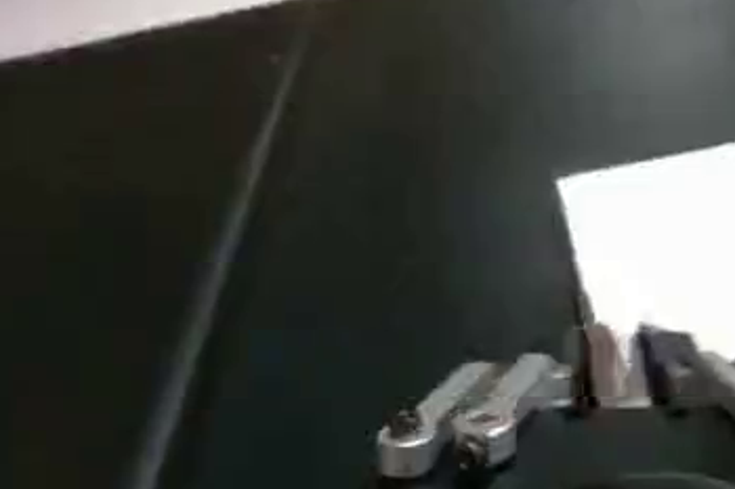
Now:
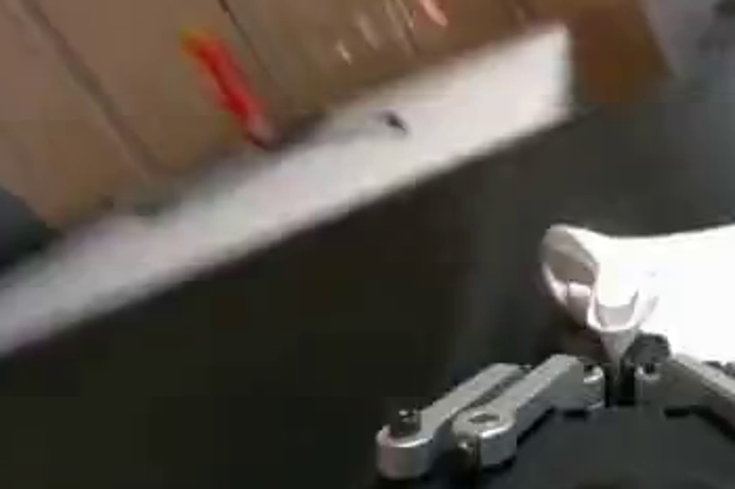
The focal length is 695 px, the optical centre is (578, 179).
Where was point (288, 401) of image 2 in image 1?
[44, 238]
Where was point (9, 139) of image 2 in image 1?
out of view
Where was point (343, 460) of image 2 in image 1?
[105, 297]
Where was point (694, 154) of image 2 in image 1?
[476, 40]
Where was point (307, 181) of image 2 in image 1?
out of view
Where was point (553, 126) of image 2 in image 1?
out of view
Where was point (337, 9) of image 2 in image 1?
out of view
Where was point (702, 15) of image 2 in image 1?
out of view
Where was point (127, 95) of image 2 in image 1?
out of view
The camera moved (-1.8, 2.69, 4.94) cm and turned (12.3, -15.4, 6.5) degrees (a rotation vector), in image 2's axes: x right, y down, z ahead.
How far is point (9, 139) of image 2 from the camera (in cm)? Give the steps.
In image 1: out of view, so can't triangulate
Estimated depth ≈ 144.3 cm
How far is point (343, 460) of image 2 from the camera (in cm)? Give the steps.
In image 1: (105, 297)
Lens distortion: small
Corrected for the turn = (105, 297) rotated by (-12.3, 15.4, -6.5) degrees = (343, 473)
Parallax in y = 473 - 460 = 13 px
Pixels from centre = 473 - 179 = 294 px
Depth = (focal length · move down - pixels from centre · move ahead) / parallax = (695 · 2.69 - 294 · 4.94) / 13 = (1869.55 - 1452.36) / 13 = 417.19 / 13 = 32.1 cm
